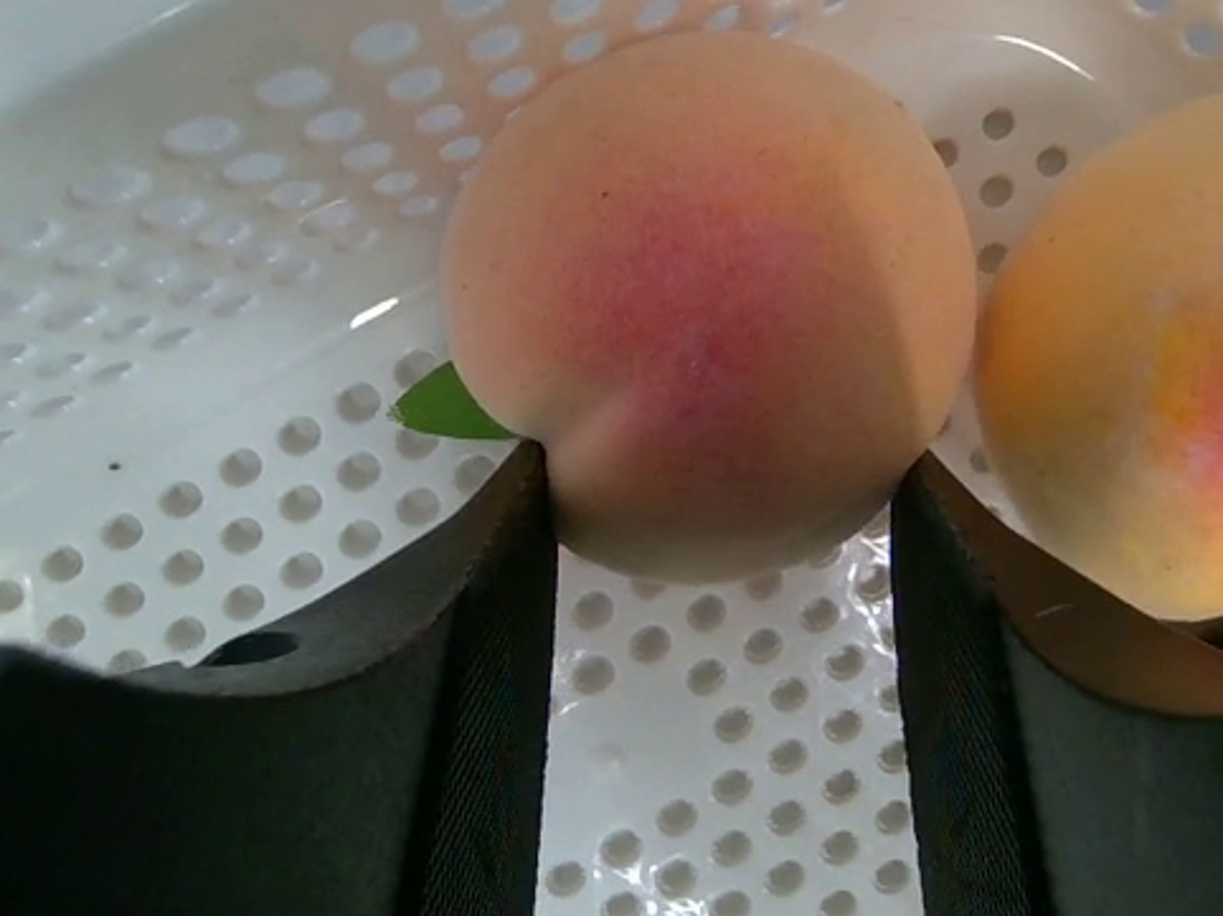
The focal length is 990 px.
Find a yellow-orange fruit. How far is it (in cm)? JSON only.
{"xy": [711, 255], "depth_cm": 11.8}
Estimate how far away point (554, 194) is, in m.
0.124
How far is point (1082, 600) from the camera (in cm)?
8.9
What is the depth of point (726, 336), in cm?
11.7
